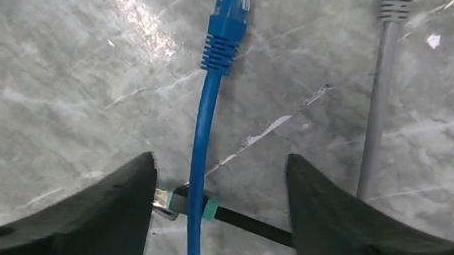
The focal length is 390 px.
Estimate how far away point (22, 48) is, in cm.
17.5
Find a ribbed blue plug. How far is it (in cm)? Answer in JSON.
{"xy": [227, 24], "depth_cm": 14.9}
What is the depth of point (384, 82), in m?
0.158
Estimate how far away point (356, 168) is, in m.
0.174
